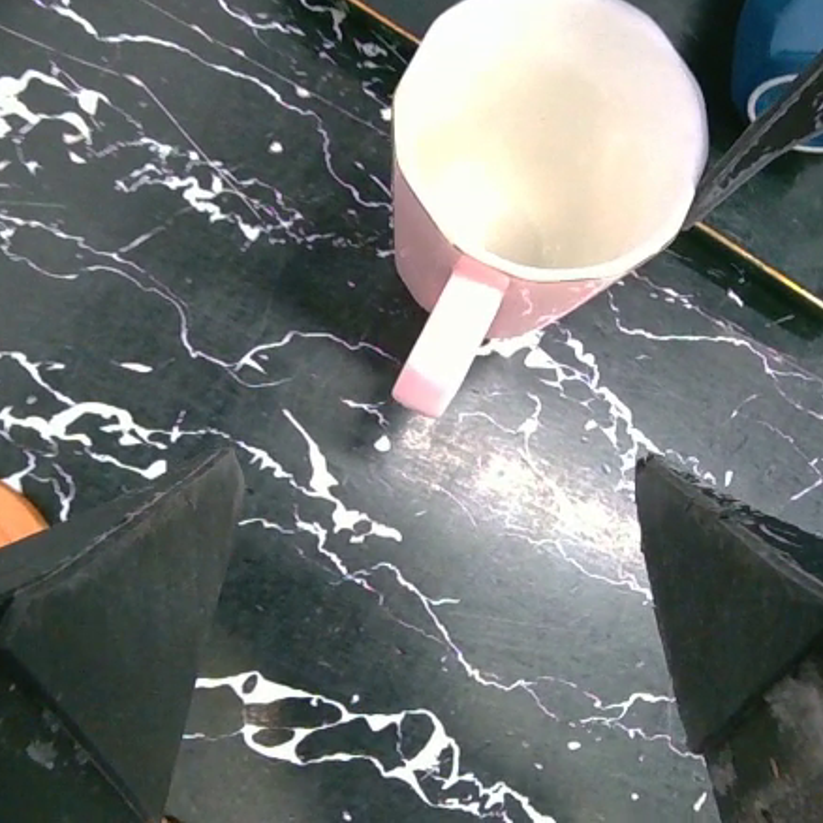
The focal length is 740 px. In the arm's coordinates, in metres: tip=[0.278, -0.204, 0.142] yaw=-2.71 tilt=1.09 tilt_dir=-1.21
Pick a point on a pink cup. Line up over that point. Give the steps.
Pink cup: at (549, 117)
Going straight down, the gripper lands at: (384, 505)
Error right in the picture: about 0.038 m
Error up in the picture: about 0.108 m
Picture right, in the arm's axes = (cos(yaw), sin(yaw)) = (cos(-2.71), sin(-2.71)) = (-0.908, -0.418)
Picture up, in the arm's axes = (-sin(yaw), cos(yaw)) = (0.418, -0.908)
Move = error right * picture right + error up * picture up = 0.038 * (-0.908, -0.418) + 0.108 * (0.418, -0.908) = (0.011, -0.114) m
Target = tip + move = (0.278, -0.204) + (0.011, -0.114) = (0.289, -0.318) m
Distance to move = sqrt(0.011^2 + (-0.114)^2) = 0.115 m
Lined up before moving (within 0.02 m)? 0.115 >= 0.02, so no
